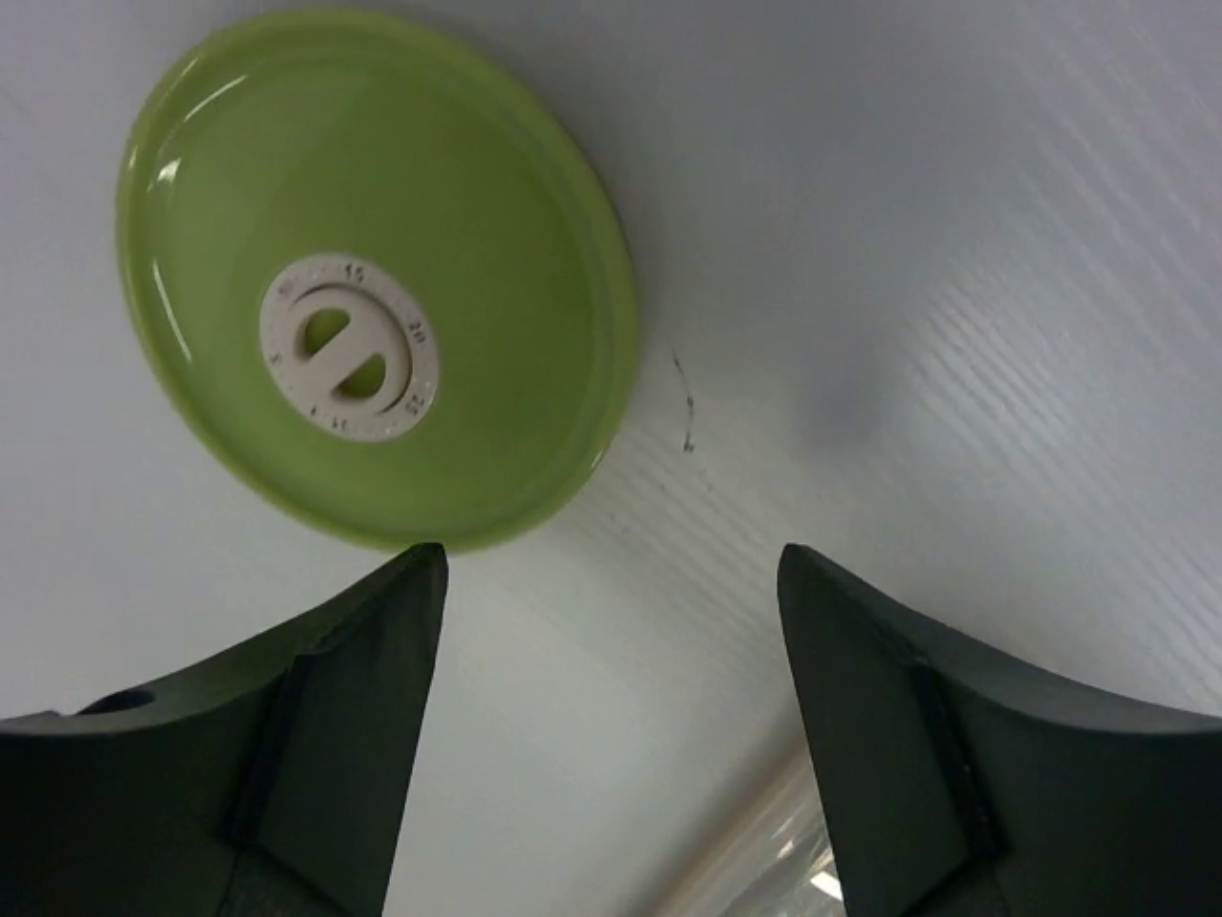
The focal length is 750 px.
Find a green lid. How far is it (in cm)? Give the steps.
Pixel: (373, 268)
Endpoints: (172, 72), (581, 482)
Span in the image = sqrt((581 - 172)^2 + (482 - 72)^2) = 579 px
Actual span ≈ 11.3 cm
Depth = focal length * actual span / span in the image = 750 * 11.3 / 579 = 14.6 cm
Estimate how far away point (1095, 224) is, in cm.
13.3
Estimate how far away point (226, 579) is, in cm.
22.0
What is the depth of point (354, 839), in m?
0.099
